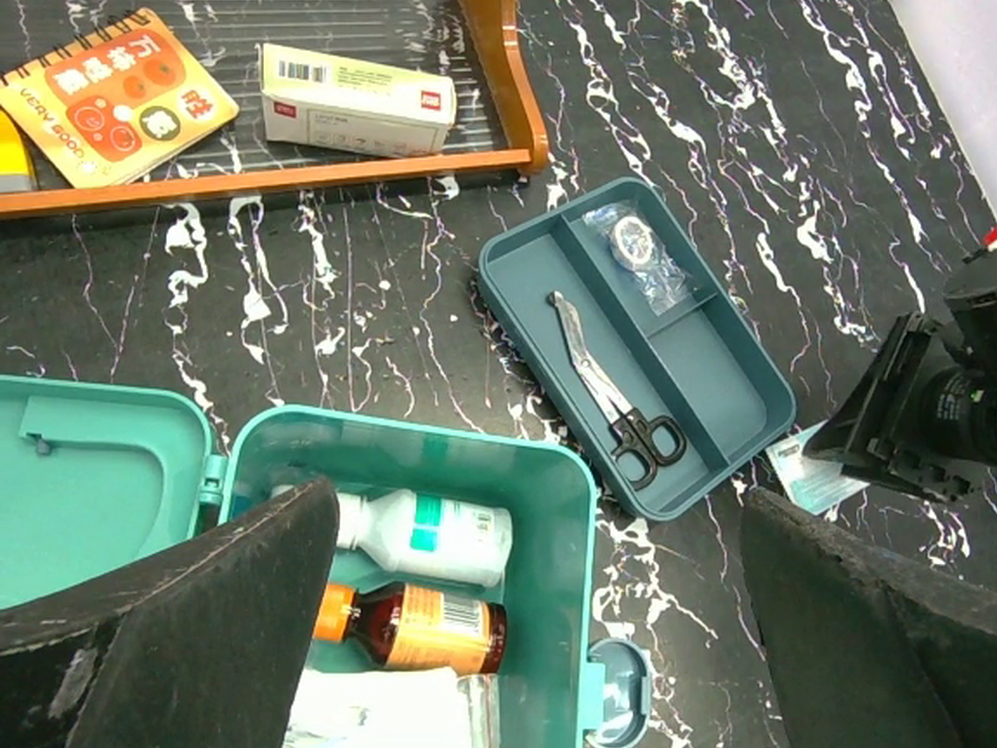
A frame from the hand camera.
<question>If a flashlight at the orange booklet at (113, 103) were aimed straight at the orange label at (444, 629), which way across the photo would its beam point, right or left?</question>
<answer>Right.</answer>
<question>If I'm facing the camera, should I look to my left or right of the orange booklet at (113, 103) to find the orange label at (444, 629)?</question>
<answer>Left.</answer>
